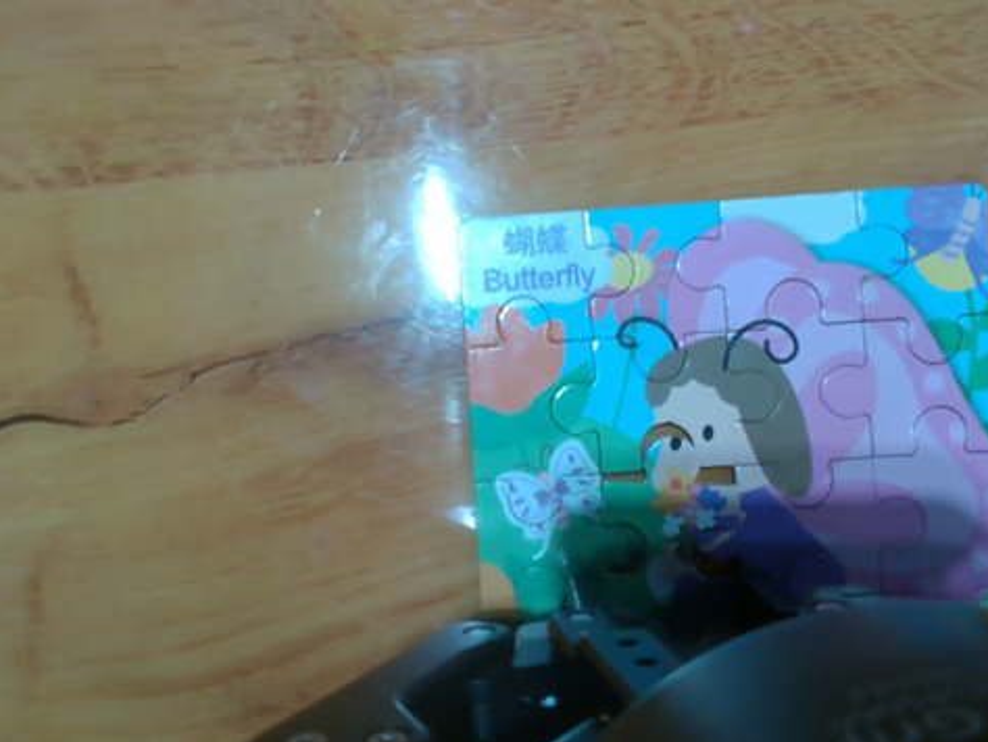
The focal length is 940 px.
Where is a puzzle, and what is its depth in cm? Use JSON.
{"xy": [734, 357], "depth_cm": 20.9}
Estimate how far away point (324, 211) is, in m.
0.216
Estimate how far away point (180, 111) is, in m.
0.217
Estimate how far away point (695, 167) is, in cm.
21.5
